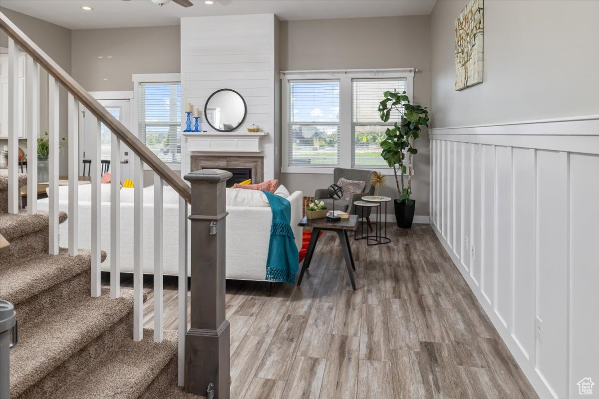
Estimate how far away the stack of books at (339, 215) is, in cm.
406.2
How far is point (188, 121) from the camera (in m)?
6.902
